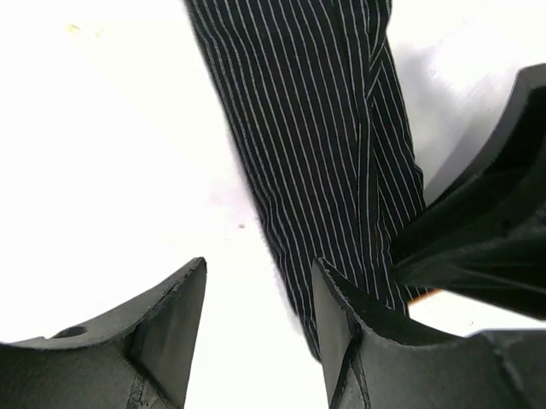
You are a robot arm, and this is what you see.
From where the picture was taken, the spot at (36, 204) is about 19.4 cm away.
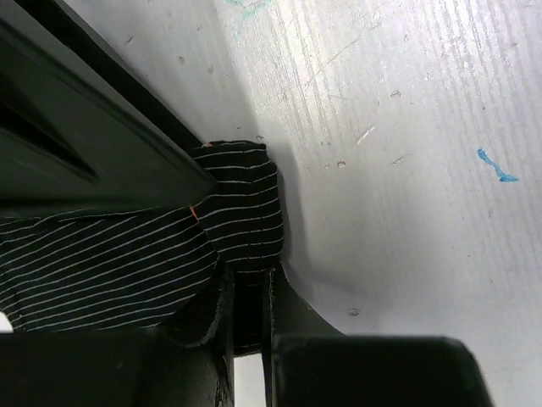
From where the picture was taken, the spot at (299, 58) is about 12.8 cm away.
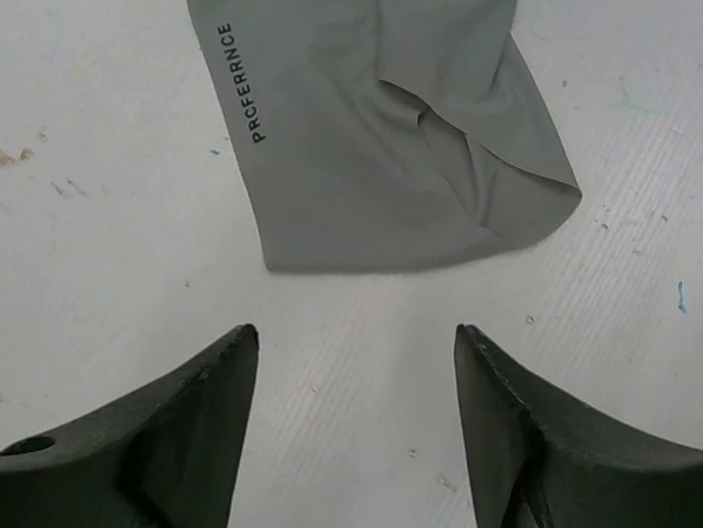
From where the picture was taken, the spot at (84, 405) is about 30.7 cm away.
